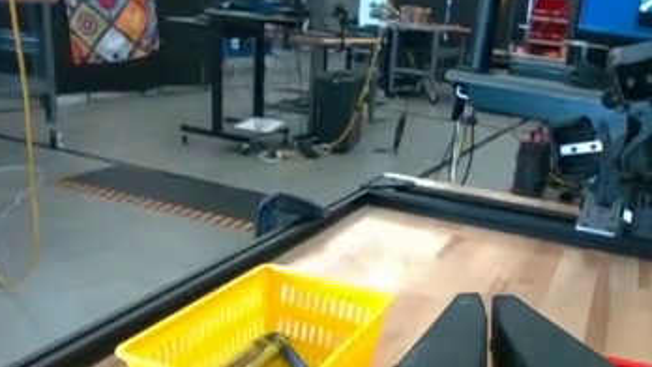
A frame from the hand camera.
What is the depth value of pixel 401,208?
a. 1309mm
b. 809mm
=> b
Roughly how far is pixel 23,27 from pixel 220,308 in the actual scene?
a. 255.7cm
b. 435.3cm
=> b
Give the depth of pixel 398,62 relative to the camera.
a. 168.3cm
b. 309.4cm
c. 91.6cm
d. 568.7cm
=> d
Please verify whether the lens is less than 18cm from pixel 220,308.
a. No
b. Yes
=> a
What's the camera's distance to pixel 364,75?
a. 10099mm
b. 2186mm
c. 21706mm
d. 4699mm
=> d
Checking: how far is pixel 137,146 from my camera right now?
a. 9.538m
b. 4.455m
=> b
